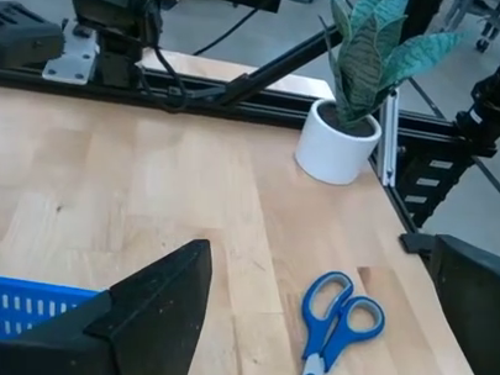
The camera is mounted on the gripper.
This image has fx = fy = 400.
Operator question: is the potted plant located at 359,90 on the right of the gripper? Yes.
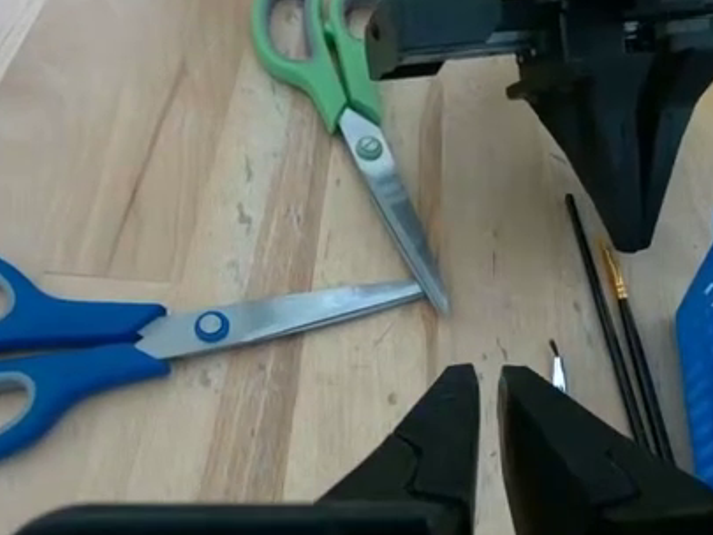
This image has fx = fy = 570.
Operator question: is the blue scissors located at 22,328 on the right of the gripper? No.
